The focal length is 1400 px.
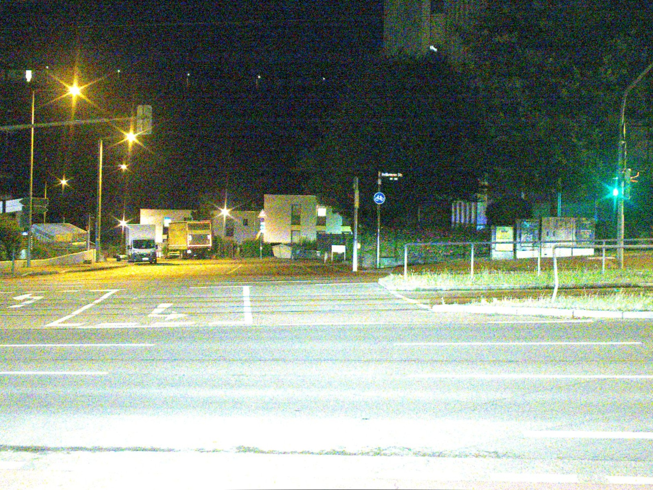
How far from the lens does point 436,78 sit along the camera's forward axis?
56.0m

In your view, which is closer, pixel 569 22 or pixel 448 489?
pixel 448 489

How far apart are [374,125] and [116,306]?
30172mm

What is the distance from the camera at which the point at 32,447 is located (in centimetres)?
982

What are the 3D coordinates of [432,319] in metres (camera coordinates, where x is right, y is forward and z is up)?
(1.57, 20.83, -1.11)

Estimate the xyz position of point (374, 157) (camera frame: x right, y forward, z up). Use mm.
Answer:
(1936, 55838, 3455)

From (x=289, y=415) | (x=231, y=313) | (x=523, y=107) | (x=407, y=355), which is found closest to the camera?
(x=289, y=415)

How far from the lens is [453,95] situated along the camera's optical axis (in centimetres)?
5578

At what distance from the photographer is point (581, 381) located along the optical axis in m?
13.8

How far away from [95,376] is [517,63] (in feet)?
124

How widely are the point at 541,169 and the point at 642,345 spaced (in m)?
33.2

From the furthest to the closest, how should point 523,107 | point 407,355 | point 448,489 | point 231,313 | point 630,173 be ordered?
1. point 523,107
2. point 630,173
3. point 231,313
4. point 407,355
5. point 448,489

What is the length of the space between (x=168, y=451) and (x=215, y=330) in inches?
394

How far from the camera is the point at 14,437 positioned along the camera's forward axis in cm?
1010

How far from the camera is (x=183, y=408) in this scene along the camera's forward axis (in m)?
11.8

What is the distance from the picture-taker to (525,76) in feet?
165

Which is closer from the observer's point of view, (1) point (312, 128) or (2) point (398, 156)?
(2) point (398, 156)

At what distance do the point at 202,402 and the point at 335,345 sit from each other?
5.45m

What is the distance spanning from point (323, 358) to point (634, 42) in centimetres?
3521

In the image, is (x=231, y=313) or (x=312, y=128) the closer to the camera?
(x=231, y=313)

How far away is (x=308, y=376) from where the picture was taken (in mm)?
14106

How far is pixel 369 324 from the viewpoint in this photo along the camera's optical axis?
20138 mm

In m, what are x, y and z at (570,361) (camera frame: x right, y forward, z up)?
(2.70, 15.47, -1.28)
